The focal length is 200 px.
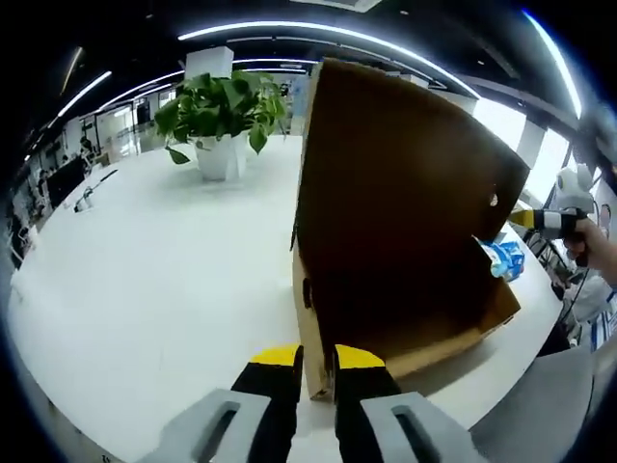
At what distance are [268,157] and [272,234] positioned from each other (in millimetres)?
415

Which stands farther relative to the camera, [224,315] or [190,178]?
[190,178]

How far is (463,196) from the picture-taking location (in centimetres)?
21.9

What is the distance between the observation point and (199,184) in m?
0.451

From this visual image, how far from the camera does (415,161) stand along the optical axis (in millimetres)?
182

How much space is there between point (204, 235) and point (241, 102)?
29.5 centimetres

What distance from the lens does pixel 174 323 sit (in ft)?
0.648

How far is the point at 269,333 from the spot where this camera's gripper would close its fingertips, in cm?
11.5

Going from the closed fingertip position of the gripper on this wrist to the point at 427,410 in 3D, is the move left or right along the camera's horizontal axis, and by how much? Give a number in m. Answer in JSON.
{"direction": "right", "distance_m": 0.039}

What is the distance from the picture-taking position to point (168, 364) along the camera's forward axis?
6.24 inches

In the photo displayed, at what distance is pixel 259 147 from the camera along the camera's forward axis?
15.23 inches

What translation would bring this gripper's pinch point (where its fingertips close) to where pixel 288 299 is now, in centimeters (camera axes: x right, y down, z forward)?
(-3.5, 1.1, 13.1)

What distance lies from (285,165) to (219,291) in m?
0.466

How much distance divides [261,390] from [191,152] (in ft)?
2.913

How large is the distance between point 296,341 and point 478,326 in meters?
0.292

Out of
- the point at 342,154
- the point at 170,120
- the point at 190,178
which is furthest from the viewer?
the point at 190,178

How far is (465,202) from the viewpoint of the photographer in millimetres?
225

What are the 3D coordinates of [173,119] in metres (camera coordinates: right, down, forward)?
(-0.296, -0.270, 0.268)

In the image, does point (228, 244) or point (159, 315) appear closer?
point (159, 315)

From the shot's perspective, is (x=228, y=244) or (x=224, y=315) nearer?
(x=224, y=315)

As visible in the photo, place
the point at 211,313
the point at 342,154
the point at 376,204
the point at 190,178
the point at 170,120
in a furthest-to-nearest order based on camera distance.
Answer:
the point at 190,178 → the point at 170,120 → the point at 211,313 → the point at 376,204 → the point at 342,154

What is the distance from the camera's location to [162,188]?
16.84 inches

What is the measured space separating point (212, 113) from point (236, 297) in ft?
1.183

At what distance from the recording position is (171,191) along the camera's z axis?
1.371 feet

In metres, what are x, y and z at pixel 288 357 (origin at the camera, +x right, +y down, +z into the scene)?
(-0.015, 0.054, 0.093)

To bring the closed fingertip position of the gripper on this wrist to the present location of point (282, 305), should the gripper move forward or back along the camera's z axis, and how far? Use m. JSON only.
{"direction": "forward", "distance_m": 0.123}

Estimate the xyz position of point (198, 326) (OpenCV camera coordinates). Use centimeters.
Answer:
(-14.5, 9.1, 20.4)
